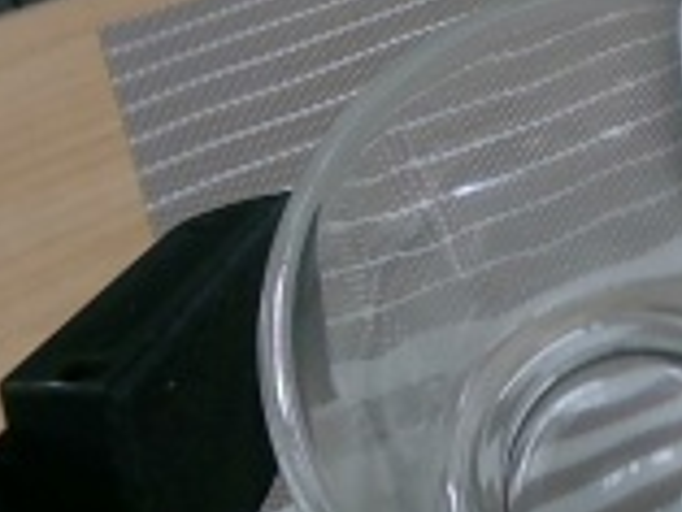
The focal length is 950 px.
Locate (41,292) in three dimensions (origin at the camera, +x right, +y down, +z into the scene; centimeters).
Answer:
(-7.7, 1.0, 28.0)

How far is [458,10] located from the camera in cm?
29.6

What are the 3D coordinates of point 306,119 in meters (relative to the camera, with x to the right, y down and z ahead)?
(-0.009, -0.041, 0.288)

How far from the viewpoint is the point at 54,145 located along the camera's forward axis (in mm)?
306

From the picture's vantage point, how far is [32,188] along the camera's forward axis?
0.30 metres

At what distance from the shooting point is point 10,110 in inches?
12.48

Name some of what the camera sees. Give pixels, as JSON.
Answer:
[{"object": "striped placemat", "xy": [362, 71]}]

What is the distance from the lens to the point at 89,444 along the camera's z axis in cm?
7.3

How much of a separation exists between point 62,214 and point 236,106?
57 millimetres

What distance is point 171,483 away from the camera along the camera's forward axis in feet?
0.26

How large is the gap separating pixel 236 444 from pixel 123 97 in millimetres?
235

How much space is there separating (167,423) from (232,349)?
1.2cm

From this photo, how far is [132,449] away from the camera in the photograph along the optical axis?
7.3cm

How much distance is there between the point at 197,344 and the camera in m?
0.08
